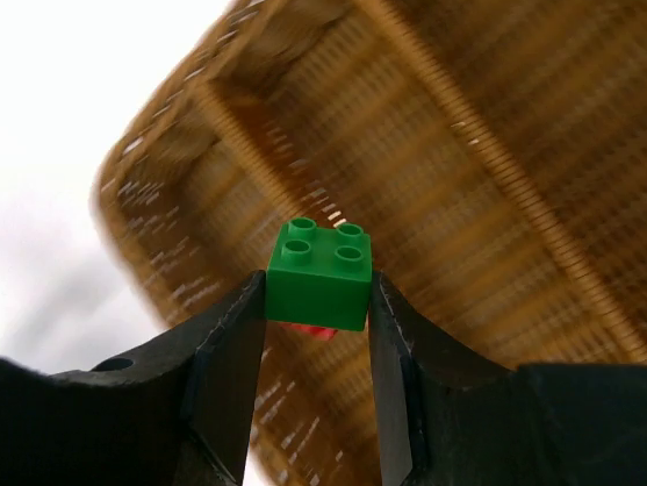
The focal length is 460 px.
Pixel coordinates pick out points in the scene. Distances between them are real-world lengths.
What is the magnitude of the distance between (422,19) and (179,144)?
0.484 feet

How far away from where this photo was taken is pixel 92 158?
0.334m

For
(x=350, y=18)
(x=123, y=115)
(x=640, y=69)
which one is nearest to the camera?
(x=640, y=69)

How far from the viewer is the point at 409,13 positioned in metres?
0.228

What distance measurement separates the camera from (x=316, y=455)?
266 mm

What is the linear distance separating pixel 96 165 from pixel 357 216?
8.02 inches

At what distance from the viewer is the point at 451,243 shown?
24.2cm

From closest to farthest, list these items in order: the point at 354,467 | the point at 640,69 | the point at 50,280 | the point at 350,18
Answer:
1. the point at 640,69
2. the point at 350,18
3. the point at 354,467
4. the point at 50,280

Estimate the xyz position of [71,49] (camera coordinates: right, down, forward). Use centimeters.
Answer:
(-18.1, -13.9, 32.3)

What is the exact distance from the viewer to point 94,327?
1.197 feet

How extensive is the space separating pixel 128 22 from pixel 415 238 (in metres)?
0.238

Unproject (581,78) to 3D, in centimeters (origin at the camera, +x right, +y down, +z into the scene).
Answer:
(12.1, -7.7, 20.7)

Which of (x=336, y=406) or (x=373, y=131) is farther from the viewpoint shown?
(x=336, y=406)

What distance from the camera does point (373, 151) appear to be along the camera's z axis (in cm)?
25.0

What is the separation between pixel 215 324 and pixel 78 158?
0.299 m

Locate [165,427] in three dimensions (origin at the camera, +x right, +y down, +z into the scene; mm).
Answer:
(-21, 25, 63)

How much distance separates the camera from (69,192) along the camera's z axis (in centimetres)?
34.9

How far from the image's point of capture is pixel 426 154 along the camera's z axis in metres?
0.239

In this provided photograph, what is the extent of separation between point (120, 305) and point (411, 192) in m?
0.240

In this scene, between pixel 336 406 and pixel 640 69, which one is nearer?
pixel 640 69

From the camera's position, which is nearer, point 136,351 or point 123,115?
point 136,351

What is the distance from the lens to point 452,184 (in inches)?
9.34

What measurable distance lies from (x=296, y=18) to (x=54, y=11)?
8.55 inches
